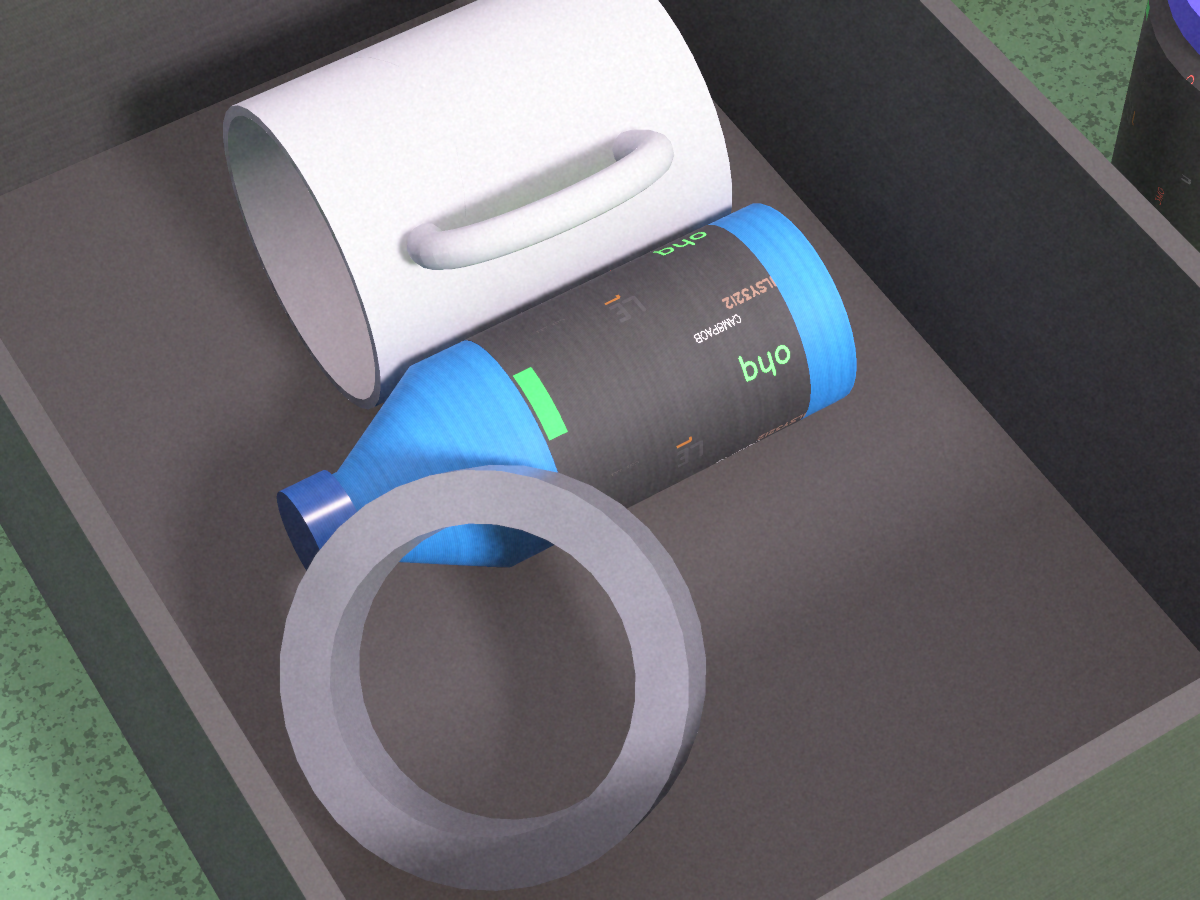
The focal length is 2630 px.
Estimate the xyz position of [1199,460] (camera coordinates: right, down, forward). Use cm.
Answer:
(14.9, 0.3, 65.4)

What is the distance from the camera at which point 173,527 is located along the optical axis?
0.72 meters

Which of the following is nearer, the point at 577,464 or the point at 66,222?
the point at 577,464

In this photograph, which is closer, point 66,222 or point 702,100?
point 702,100

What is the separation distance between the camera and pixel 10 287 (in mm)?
772

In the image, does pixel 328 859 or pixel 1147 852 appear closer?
pixel 1147 852

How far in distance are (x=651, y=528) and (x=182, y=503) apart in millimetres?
130

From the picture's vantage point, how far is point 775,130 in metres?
0.79

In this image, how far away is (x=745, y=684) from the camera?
0.69m

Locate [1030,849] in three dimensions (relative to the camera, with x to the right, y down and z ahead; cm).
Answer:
(9.1, 8.4, 55.4)

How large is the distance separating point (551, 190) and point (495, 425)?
69mm

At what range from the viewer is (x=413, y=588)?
0.71 meters

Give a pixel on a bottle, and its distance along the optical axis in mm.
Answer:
[607, 385], 680 mm

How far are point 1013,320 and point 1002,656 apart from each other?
0.09 meters

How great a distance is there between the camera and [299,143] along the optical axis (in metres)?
0.68

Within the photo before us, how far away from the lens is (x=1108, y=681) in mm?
692

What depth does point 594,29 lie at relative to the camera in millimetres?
707

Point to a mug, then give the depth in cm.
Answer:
(458, 169), 68.7 cm

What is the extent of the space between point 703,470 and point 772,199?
10.3 cm
